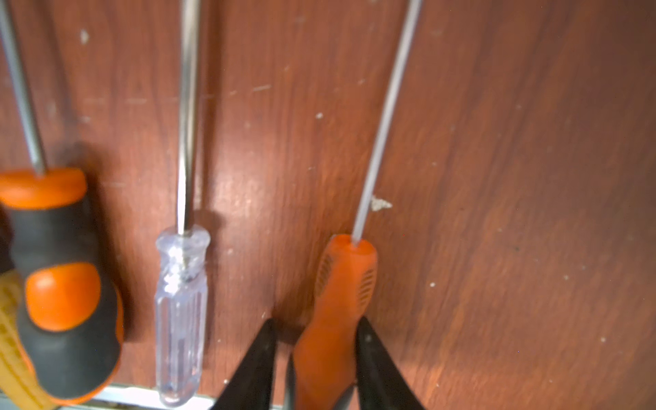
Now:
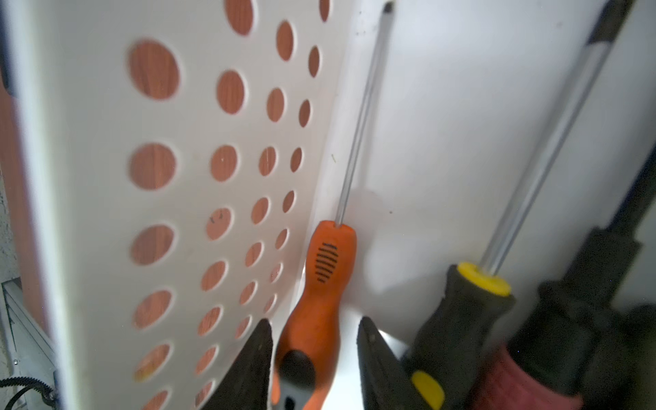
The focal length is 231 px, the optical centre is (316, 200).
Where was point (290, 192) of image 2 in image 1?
out of view
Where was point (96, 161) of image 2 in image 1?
out of view
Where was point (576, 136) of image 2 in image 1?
out of view
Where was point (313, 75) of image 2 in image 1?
out of view
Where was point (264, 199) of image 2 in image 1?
out of view
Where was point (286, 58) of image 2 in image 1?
out of view
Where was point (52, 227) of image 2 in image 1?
out of view
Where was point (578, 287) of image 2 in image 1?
out of view
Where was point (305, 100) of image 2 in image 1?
out of view
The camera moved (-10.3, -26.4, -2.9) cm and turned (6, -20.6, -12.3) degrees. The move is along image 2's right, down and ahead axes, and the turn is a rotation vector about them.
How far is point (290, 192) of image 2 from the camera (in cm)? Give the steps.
Match in image 1: out of view, so can't triangulate
Depth by eye ≈ 8.4 cm
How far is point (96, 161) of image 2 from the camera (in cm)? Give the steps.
Match in image 1: out of view, so can't triangulate
Depth by eye ≈ 3.5 cm
